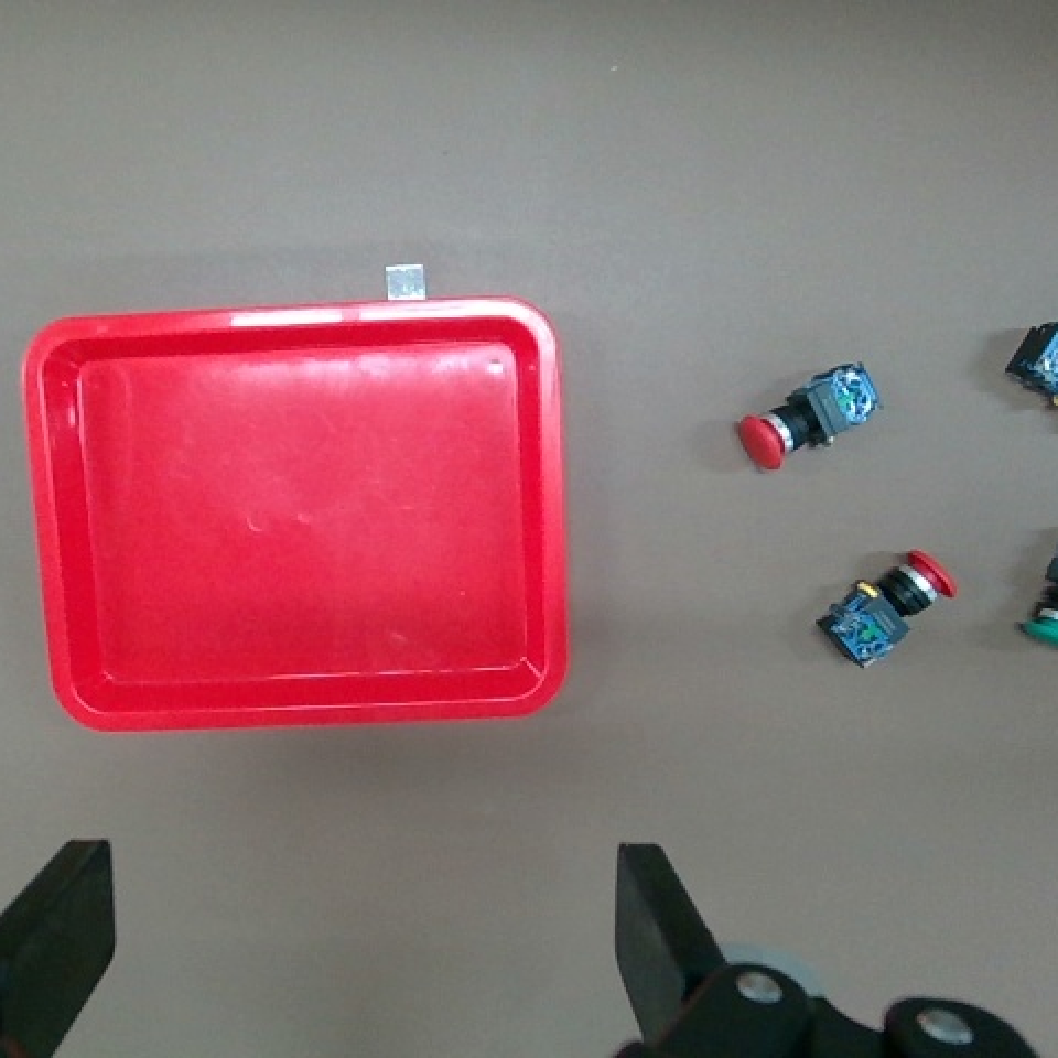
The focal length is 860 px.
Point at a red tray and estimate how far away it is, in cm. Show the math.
Position in the image: (51, 530)
Edge pixels: (37, 525), (563, 505)
Span in the image = sqrt((563 - 37)^2 + (525 - 505)^2) = 526 px
Physical span ≈ 33.4 cm
Distance from the camera = focal length * physical span / span in the image = 860 * 33.4 / 526 = 54.6 cm
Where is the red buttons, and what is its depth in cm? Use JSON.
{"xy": [810, 417], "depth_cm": 52.5}
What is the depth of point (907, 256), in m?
0.538
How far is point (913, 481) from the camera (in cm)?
55.6
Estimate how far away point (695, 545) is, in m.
0.563
